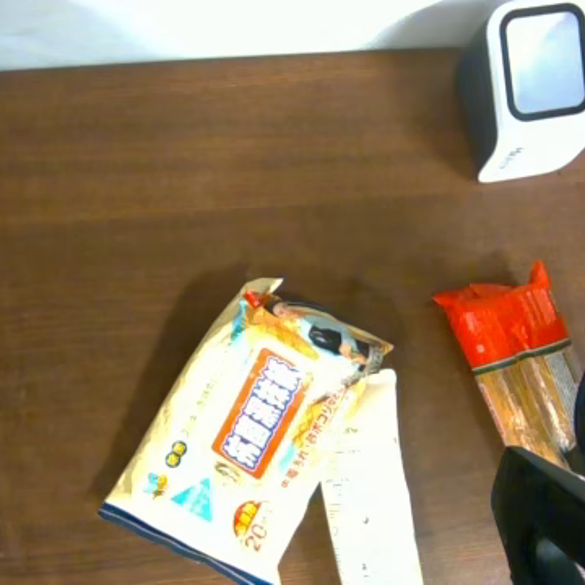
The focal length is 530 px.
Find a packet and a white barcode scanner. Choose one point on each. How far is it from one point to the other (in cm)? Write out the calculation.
Packet: pixel (220, 480), depth ≈ 36.9 cm
White barcode scanner: pixel (525, 72), depth ≈ 40.4 cm
Difference in the image plane ≈ 38.2 cm
Depth difference = 40.4 - 36.9 = 3.5 cm
Total distance = √(difference in the image plane² + depth difference²) = √(38.2² + 3.5²) = 38.4 cm
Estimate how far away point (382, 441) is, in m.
0.38
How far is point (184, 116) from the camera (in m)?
0.47
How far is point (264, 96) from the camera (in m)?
0.48
